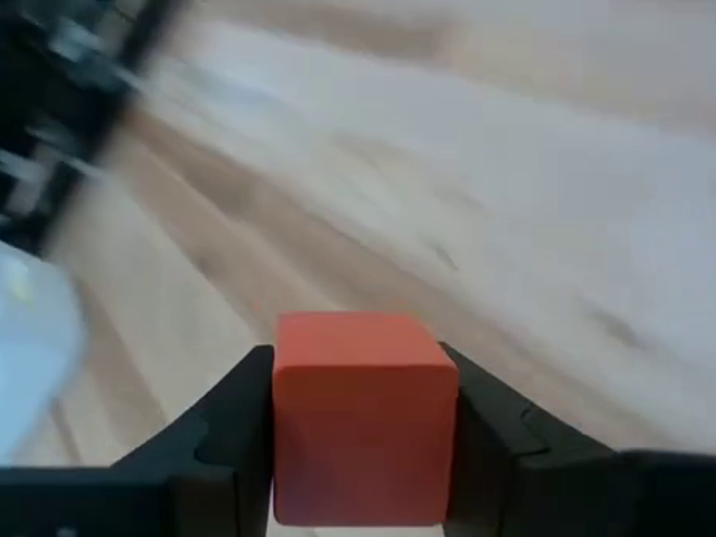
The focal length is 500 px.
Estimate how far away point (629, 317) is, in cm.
17.3
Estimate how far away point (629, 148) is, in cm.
18.8
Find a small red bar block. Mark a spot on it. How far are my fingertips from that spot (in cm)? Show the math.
Where the fingertips would meet: pixel (340, 369), depth: about 10.9 cm
Small red bar block: pixel (365, 371), depth: about 7.7 cm
Forward = object depth - fingertip depth = 7.7 - 10.9 = -3.2 cm
Right of the fingertips: about 0.1 cm
Down from the fingertips: about -0.5 cm
Total distance = sqrt(forward^2 + right^2 + down^2) = sqrt((-3.2)^2 + 0.1^2 + (-0.5)^2) = 3.2 cm
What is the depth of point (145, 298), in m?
0.394
